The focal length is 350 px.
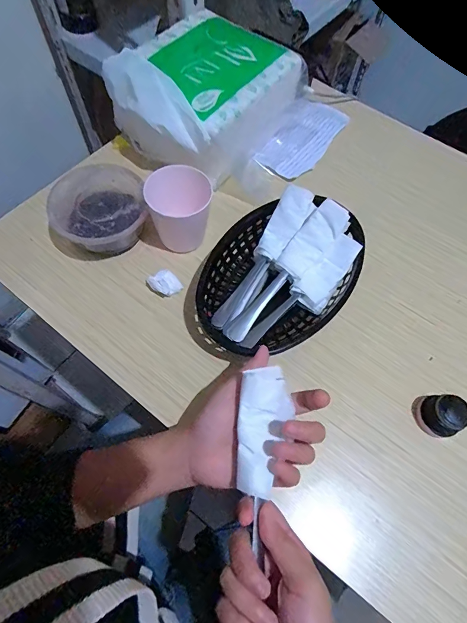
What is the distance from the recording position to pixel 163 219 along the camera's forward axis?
16.29 inches

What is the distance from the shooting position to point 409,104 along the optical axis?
51.60 inches

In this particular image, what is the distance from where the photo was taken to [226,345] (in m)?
0.377

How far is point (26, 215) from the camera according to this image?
1.562ft

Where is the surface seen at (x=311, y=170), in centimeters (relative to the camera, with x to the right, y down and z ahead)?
(11.4, -20.7, 51.8)

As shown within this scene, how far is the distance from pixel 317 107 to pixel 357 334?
1.200 ft

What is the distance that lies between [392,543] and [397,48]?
147.7cm

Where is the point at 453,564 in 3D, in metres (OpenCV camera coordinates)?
(0.201, 0.231, 0.326)

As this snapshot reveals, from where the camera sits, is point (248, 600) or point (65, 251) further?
point (65, 251)

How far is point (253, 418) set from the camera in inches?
11.59

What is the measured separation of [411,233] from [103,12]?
2.612ft

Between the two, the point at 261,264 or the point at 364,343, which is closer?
the point at 261,264

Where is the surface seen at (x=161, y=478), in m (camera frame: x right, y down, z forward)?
(-0.062, 0.143, 0.305)

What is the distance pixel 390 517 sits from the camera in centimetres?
34.4

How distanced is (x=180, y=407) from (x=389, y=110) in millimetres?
1459

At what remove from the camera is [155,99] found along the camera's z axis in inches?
16.00

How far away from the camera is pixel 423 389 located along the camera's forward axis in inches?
16.35

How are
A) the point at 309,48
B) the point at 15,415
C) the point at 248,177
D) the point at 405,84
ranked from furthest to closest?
the point at 405,84
the point at 309,48
the point at 15,415
the point at 248,177

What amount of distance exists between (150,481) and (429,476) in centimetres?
27.6

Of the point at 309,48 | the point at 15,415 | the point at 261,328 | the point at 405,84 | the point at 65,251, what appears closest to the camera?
the point at 261,328

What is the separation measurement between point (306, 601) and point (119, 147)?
1.819 feet

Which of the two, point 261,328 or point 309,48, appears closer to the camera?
point 261,328

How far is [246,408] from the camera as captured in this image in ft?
0.966
